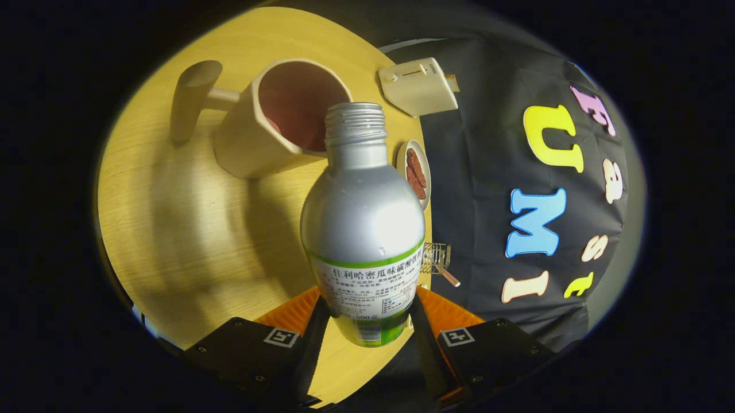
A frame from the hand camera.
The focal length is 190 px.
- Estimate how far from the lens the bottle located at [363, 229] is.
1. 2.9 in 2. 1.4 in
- 1
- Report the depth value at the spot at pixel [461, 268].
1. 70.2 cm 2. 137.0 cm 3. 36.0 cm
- 1
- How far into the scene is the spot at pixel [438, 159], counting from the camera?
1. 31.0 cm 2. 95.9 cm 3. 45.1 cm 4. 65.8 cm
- 4
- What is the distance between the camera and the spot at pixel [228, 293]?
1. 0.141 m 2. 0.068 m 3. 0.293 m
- 1
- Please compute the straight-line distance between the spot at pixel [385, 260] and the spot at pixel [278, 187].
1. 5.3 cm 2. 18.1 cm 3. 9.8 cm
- 2
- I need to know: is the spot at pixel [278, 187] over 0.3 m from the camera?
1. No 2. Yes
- 1
